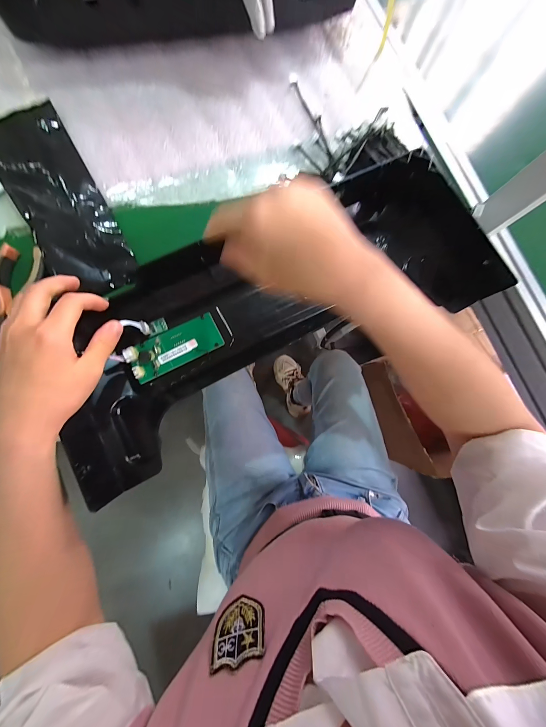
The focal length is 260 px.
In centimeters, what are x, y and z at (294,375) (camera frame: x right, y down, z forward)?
(8.4, 4.6, 102.0)

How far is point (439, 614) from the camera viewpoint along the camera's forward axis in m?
0.167

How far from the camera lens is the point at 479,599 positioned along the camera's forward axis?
0.169m

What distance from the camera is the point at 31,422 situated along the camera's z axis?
0.199 meters

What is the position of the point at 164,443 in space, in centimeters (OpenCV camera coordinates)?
(-44.3, 32.8, 105.0)

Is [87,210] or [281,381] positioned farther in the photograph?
[281,381]

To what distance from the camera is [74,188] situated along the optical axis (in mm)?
330

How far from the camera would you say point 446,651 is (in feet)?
0.485

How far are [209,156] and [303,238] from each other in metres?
0.297

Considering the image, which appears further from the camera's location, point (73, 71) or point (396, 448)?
point (396, 448)

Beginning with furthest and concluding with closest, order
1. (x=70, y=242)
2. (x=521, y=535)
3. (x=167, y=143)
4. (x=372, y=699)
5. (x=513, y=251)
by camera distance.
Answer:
1. (x=513, y=251)
2. (x=167, y=143)
3. (x=70, y=242)
4. (x=521, y=535)
5. (x=372, y=699)

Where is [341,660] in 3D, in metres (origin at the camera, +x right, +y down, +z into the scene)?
(0.041, 0.179, 0.155)

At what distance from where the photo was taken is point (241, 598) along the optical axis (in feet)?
0.766

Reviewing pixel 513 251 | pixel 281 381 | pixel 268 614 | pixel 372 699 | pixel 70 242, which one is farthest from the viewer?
pixel 281 381

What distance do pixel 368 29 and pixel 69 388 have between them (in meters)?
0.684

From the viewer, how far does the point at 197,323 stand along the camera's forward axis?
325 millimetres

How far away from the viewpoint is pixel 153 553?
3.090 ft

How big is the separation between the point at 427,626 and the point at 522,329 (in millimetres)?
459

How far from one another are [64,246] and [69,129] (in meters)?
0.161

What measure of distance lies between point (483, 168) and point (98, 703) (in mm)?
1350

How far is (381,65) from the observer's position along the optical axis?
41.8cm

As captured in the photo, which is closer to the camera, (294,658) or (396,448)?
(294,658)

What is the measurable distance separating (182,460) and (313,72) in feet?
3.863
